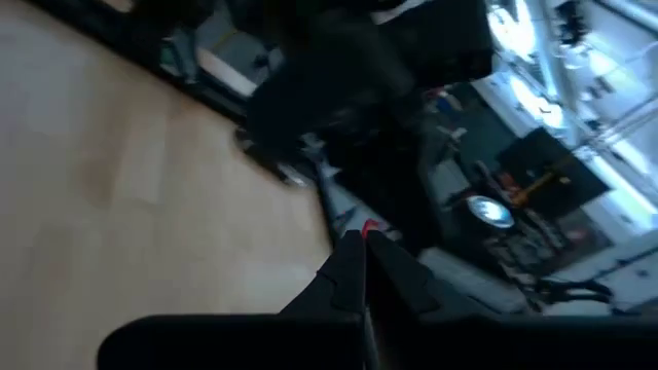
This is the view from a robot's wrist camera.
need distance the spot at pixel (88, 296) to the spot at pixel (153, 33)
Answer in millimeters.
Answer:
355 mm.
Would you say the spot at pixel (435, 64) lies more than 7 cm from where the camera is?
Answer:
Yep.
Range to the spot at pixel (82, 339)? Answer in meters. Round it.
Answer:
0.24 m.
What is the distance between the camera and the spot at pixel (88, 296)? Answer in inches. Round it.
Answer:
10 in.
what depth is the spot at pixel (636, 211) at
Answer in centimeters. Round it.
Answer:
350 cm.
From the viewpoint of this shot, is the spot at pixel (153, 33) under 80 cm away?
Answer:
Yep.
